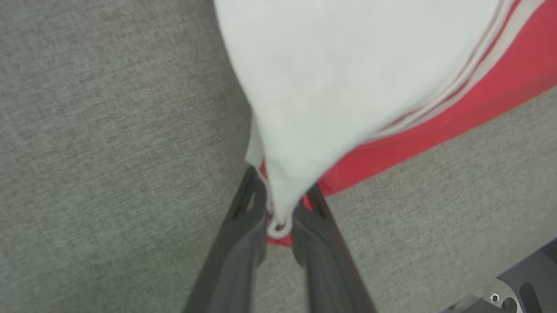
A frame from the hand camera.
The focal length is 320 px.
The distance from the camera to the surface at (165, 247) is 116 mm.
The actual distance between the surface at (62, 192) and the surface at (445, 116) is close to 147 mm.
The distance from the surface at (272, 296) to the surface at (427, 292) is 76 mm.
